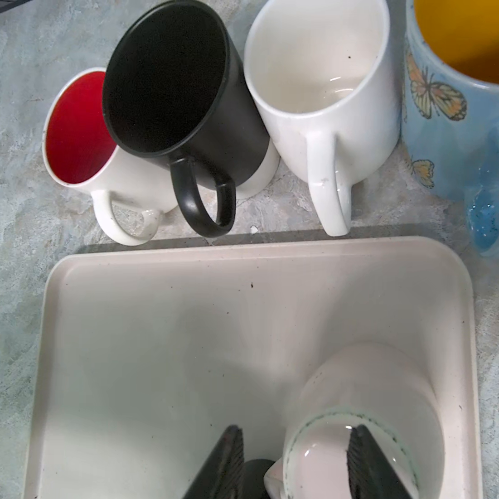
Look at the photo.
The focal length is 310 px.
### If I add a logo on one half, which half makes it overlap the blue mug seen at (x=482, y=133), right or left?
right

### Counting pixel columns from the left edge, does the blue mug seen at (x=482, y=133) come after the middle column?
yes

### Sweeping your eyes across from the right edge, would the white mug seen at (x=325, y=153) be seen after or before the midpoint?
before

